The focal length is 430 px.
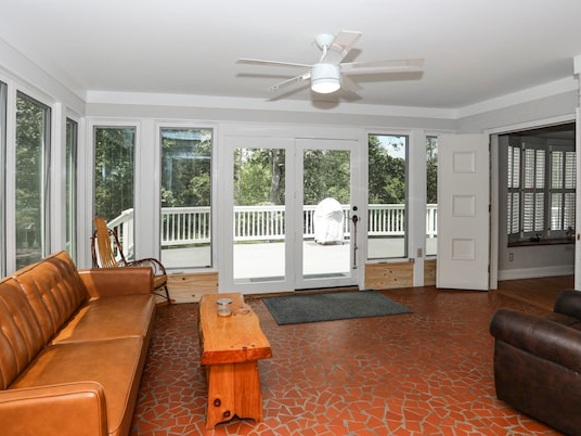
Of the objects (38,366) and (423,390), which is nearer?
(38,366)

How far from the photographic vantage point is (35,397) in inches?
62.1

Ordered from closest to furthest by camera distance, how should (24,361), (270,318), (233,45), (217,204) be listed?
(24,361) < (233,45) < (270,318) < (217,204)

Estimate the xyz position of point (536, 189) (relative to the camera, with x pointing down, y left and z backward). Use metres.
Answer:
(-0.47, -4.01, -6.80)

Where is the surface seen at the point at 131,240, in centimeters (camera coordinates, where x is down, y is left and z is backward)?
(27, 196, -534)

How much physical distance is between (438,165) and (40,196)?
477cm

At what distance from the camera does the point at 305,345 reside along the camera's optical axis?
373cm

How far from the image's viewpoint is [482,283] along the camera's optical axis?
5.73 meters

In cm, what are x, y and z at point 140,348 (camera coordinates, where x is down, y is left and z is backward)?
(78, 89, -257)

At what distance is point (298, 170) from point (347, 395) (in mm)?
3400

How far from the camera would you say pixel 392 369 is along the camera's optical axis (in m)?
3.21

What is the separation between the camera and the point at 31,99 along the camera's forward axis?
3.71 metres

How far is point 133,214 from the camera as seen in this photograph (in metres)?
5.28

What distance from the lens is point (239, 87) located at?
4.86m

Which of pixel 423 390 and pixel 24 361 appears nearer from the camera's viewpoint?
pixel 24 361

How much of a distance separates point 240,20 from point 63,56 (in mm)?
1867

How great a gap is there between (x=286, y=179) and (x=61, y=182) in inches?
103

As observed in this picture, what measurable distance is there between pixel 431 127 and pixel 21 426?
19.1 feet

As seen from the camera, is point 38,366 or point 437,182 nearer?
point 38,366

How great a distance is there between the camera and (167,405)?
2713 millimetres

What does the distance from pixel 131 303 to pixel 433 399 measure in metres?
2.37

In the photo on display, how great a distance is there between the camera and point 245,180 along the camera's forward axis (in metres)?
5.52

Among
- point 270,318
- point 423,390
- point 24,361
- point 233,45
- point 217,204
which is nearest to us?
point 24,361
